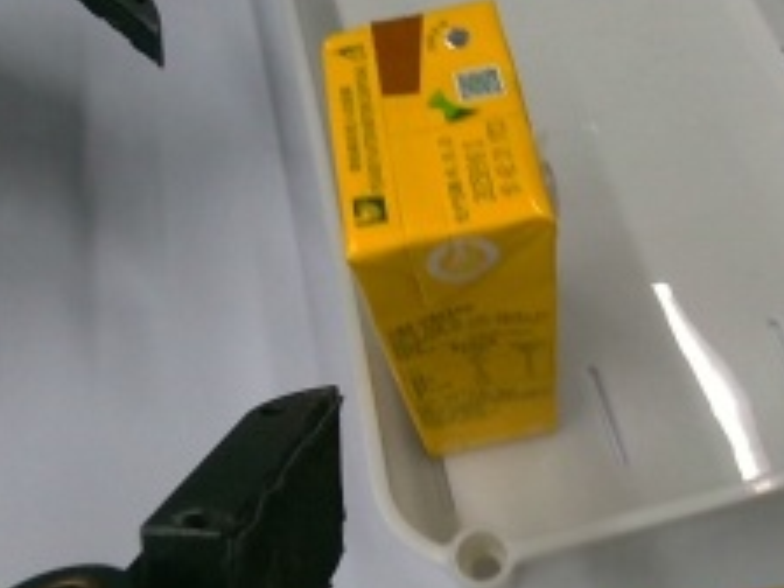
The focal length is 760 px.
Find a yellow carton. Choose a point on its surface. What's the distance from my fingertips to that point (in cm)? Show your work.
Where the fingertips would meet: at (559, 426), depth ≈ 11.2 cm
Yellow carton: at (446, 204), depth ≈ 14.7 cm
Ahead = object depth - fingertip depth = 14.7 - 11.2 = 3.5 cm
Right of the fingertips ≈ -1.9 cm
Down from the fingertips ≈ -4.1 cm
Total distance = √(ahead² + right² + down²) = √(3.5² + (-1.9)² + (-4.1)²) = 5.7 cm
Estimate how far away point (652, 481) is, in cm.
23.2
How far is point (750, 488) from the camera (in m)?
0.195
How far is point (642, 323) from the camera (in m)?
0.258
